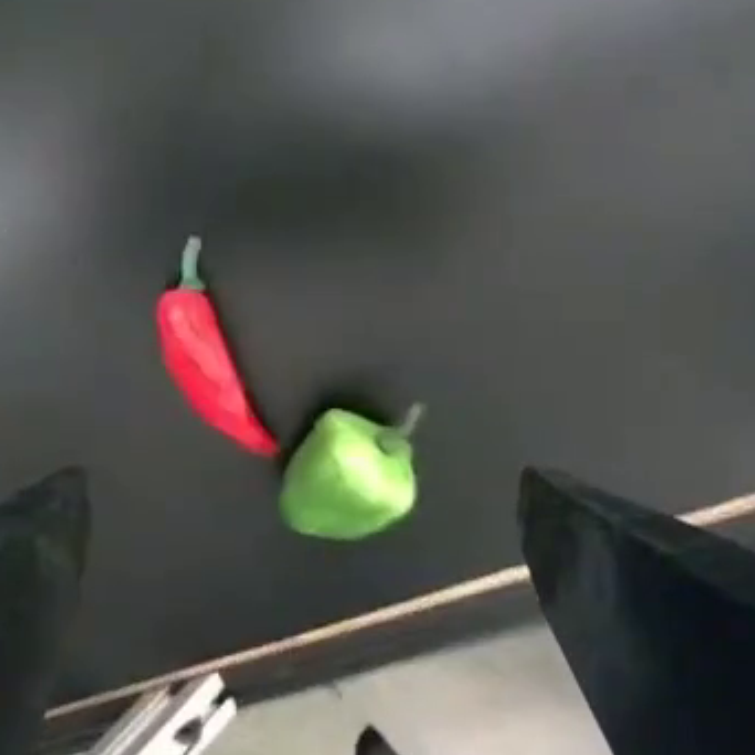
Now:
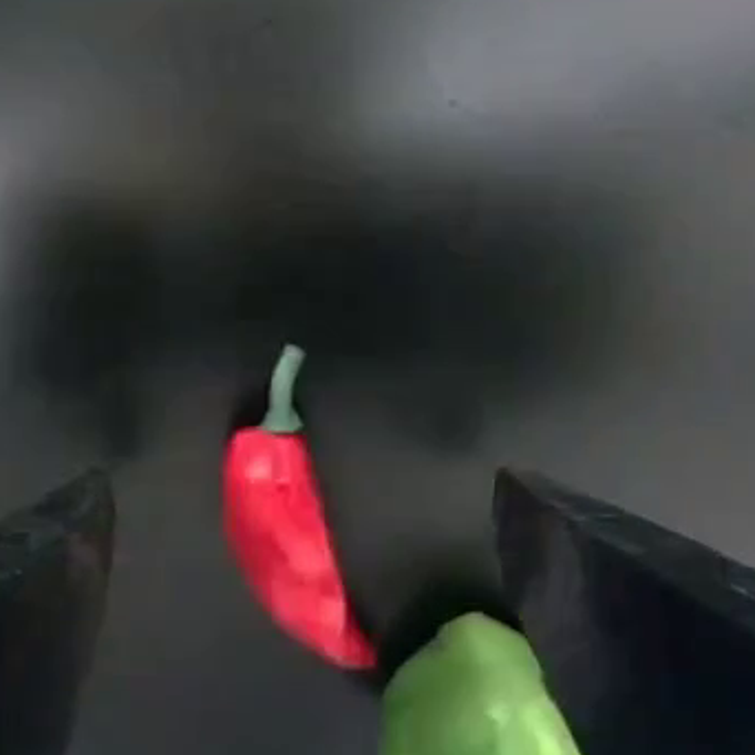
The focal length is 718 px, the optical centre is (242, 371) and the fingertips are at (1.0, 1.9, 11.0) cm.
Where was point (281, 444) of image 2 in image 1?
[192, 298]
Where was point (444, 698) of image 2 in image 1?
[313, 452]
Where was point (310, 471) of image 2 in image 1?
[213, 315]
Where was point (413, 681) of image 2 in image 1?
[293, 450]
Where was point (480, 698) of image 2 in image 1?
[330, 449]
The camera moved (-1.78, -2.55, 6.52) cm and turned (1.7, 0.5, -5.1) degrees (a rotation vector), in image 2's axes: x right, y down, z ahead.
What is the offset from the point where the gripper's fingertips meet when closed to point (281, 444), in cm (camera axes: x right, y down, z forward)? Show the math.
Same point in image 1: (192, 298)
Lens distortion: small
Corrected for the turn = (192, 298) rotated by (-1.7, -0.5, 5.1) degrees = (192, 315)
Shift in y = 315 - 444 = -129 px
Pixels from centre = 315 - 371 = -56 px
Depth = (focal length * move down - pixels from centre * move ahead) / shift = (718 * (-2.55) - (-56) * 6.52) / (-129) = (-1830.9 - (-365.12)) / (-129) = -1465.78 / (-129) = 11.4 cm
Right of the camera = (x - centre x) * depth / focal length = (281 - 242) * 11.4 / 718 = 0.6 cm
Down from the camera = (y - centre y) * depth / focal length = (444 - 371) * 11.4 / 718 = 1.2 cm
Offset = (right, down, depth) - fingertips = (0.6, 1.2, 11.4) - (1.0, 1.9, 11.0) = (-0.4, -0.7, 0.4) cm
Is that point where the fingertips would close? maybe
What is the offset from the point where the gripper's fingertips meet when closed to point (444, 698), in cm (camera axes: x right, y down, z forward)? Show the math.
Same point in image 1: (313, 452)
Lens distortion: small
Corrected for the turn = (313, 452) rotated by (-1.7, -0.5, 5.1) degrees = (299, 479)
Shift in y = 479 - 698 = -219 px
Pixels from centre = 479 - 371 = 108 px
Depth = (focal length * move down - pixels from centre * move ahead) / shift = (718 * (-2.55) - 108 * 6.52) / (-219) = (-1830.9 - 704.16) / (-219) = -2535.06 / (-219) = 11.6 cm
Right of the camera = (x - centre x) * depth / focal length = (444 - 242) * 11.6 / 718 = 3.3 cm
Down from the camera = (y - centre y) * depth / focal length = (698 - 371) * 11.6 / 718 = 5.3 cm
Offset = (right, down, depth) - fingertips = (3.3, 5.3, 11.6) - (1.0, 1.9, 11.0) = (2.3, 3.4, 0.6) cm
Is that point where the fingertips would close? no
